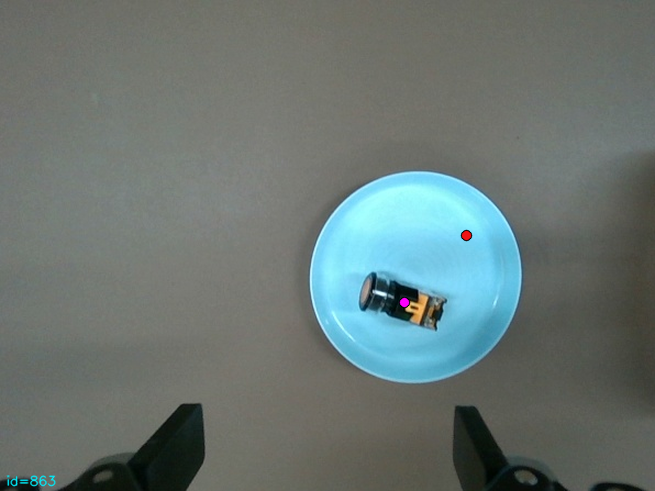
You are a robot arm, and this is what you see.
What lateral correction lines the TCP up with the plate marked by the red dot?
Right by 11.0 cm
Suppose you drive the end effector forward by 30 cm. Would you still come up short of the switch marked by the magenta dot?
No
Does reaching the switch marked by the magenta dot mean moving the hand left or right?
Right
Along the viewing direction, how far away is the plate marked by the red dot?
About 38.4 cm
